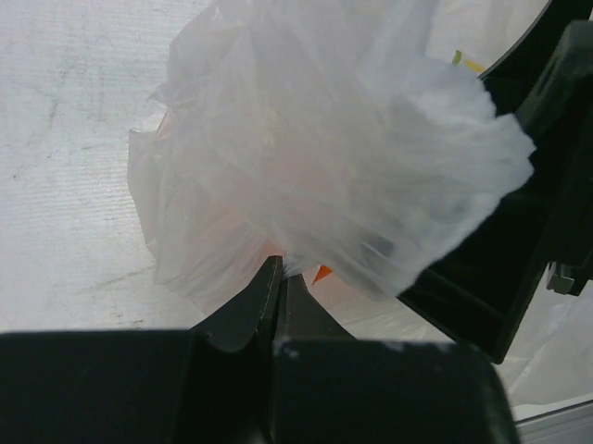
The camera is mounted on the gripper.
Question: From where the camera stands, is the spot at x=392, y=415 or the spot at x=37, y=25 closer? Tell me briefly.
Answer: Going with the spot at x=392, y=415.

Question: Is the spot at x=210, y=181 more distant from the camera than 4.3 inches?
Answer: yep

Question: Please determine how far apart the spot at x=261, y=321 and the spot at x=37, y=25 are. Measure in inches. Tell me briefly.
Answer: Around 10.4 inches.

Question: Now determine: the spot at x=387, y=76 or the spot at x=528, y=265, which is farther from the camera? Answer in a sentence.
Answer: It would be the spot at x=387, y=76.

